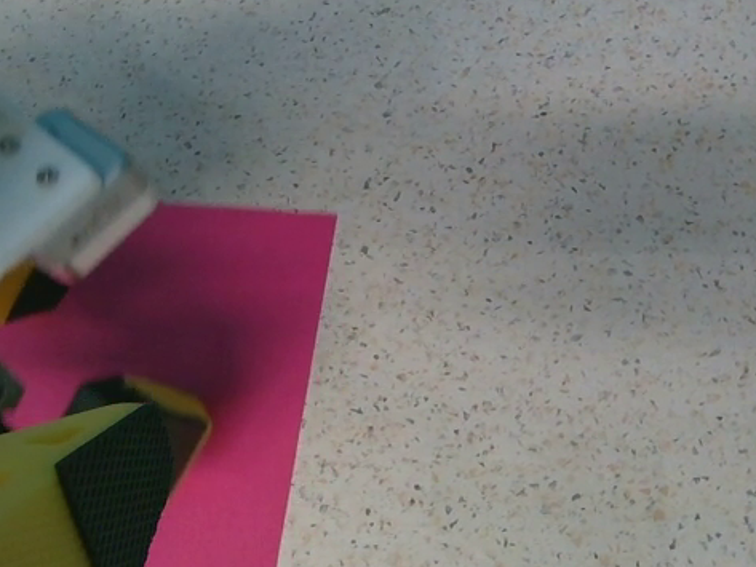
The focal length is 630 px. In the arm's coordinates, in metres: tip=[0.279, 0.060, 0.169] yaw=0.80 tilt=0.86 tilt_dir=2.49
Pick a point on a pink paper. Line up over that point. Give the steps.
Pink paper: pixel (206, 304)
Where the gripper would land: (526, 450)
Gap right in the image ≈ -0.141 m
Gap up in the image ≈ 0.063 m
Image right, in the arm's axes = (cos(yaw), sin(yaw)) = (cos(0.80), sin(0.80)) = (0.697, 0.717)
Image up, in the arm's axes = (-sin(yaw), cos(yaw)) = (-0.717, 0.697)
Move = gap right * image right + gap up * image up = -0.141 * (0.697, 0.717) + 0.063 * (-0.717, 0.697) = (-0.143, -0.057) m
Target = tip + move = (0.279, 0.060) + (-0.143, -0.057) = (0.136, 0.003) m
Distance to move = sqrt((-0.143)^2 + (-0.057)^2) = 0.154 m
Lined up before moving (within 0.02 m)? 0.154 >= 0.02, so no
